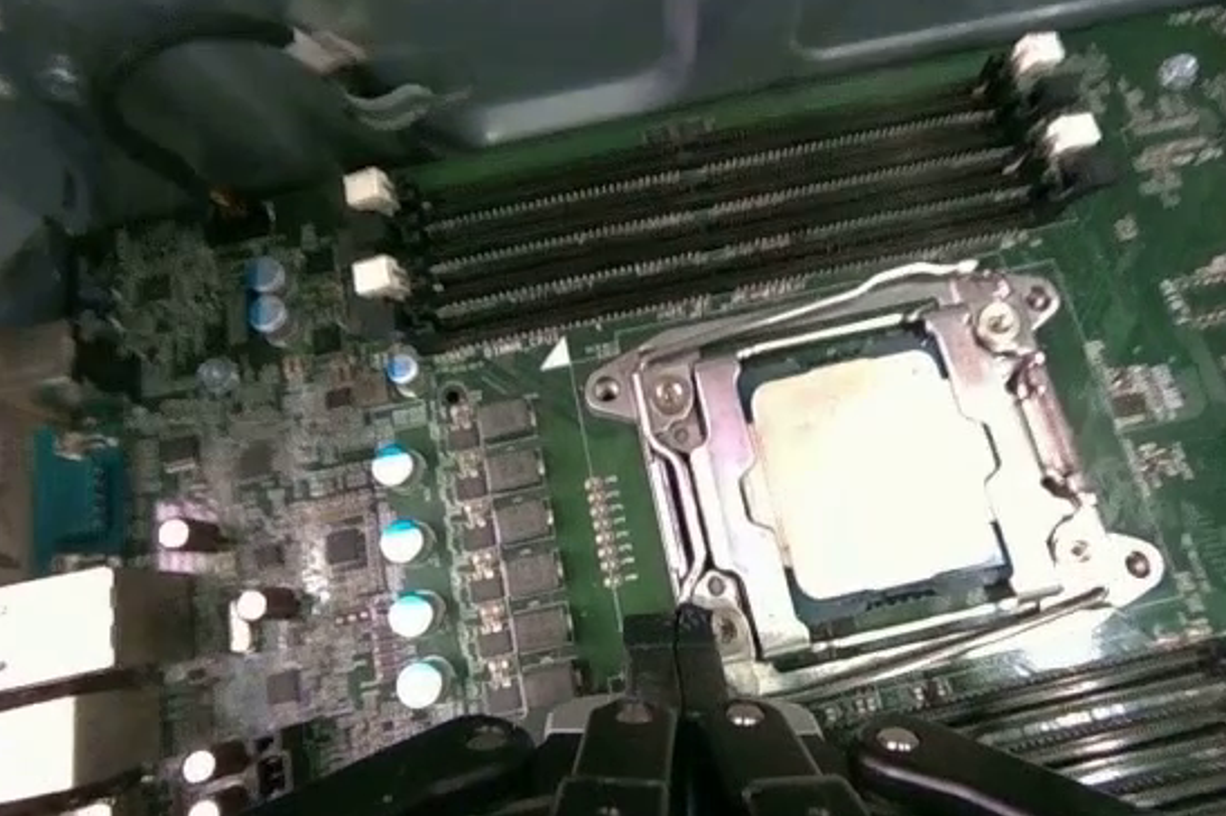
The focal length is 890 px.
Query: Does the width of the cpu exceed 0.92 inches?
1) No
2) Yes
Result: 2
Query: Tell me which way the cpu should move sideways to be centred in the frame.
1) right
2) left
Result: 2
